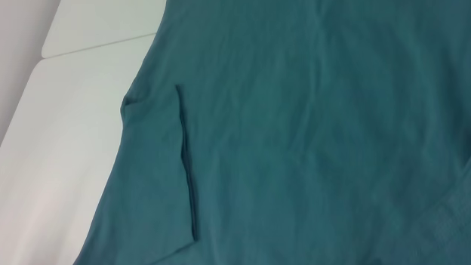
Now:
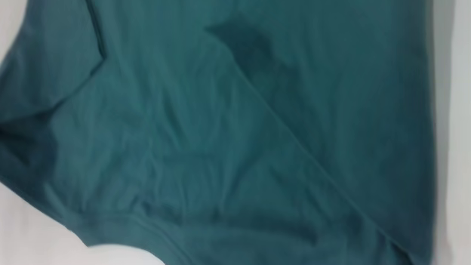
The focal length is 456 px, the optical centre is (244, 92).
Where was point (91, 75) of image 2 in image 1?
[177, 256]
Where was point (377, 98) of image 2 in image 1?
out of view
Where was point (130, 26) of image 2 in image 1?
[233, 217]
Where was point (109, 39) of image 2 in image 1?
[206, 223]
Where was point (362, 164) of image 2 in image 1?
out of view
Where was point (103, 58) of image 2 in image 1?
[194, 240]
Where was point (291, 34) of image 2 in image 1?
out of view
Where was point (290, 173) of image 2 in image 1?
out of view
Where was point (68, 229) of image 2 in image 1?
out of view
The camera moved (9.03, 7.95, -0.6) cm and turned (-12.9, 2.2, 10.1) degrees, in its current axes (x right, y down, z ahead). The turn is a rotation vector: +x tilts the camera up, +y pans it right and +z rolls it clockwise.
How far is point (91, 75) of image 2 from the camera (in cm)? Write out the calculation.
Same point in image 1: (177, 256)
Lens distortion: small
With the camera's turn undone = (177, 256) rotated by (12.9, -2.2, -10.1) degrees = (183, 158)
Disparity in x = 183 - 91 = 92 px
Pixels from centre = 183 - 244 = -61 px
Depth = (focal length · move right - pixels from centre · move ahead) / disparity = (456 · 9.03 - (-61) · (-0.6)) / 92 = (4117.68 - 36.6) / 92 = 4081.08 / 92 = 44.4 cm
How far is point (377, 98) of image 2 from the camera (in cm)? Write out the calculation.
Same point in image 1: out of view, so can't triangulate
Depth by eye ≈ 25.6 cm
